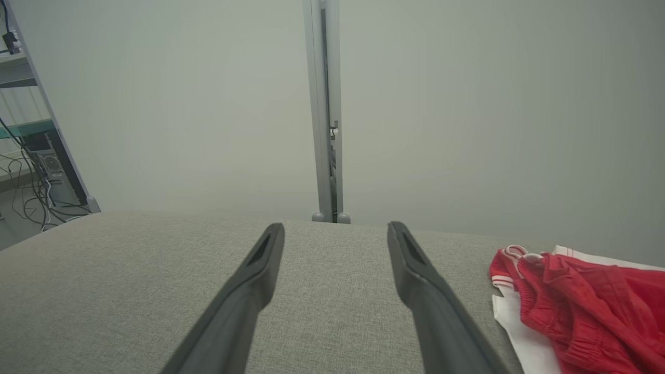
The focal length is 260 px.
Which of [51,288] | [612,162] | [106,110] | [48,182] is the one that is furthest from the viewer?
[48,182]

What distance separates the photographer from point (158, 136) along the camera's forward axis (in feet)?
2.573

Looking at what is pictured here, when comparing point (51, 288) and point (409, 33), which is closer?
point (51, 288)

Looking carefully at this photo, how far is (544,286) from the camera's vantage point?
21.1 cm

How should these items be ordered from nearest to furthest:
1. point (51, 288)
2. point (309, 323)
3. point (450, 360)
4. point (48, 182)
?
point (450, 360) → point (309, 323) → point (51, 288) → point (48, 182)

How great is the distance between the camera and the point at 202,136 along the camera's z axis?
747mm

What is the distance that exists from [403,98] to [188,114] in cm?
59.2

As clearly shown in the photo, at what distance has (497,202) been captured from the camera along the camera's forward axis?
2.023ft

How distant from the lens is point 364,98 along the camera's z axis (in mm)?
604

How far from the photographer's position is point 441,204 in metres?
0.656

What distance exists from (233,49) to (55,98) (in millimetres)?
728

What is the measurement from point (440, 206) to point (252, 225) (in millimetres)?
472

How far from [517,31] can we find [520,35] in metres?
0.010

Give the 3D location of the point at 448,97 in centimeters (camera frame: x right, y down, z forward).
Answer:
(25.5, -24.2, 55.6)

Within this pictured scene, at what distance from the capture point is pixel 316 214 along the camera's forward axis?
755mm

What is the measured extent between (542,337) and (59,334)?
0.452 meters

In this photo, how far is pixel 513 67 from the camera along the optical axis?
1.644ft

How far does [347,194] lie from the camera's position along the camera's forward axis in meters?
0.718

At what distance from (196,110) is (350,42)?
459mm

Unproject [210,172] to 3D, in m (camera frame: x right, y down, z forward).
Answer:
(-0.375, -0.111, 0.791)

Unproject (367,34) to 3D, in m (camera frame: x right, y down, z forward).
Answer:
(0.077, -0.378, 0.549)

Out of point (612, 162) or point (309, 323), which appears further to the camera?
point (612, 162)

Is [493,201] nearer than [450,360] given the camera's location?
No
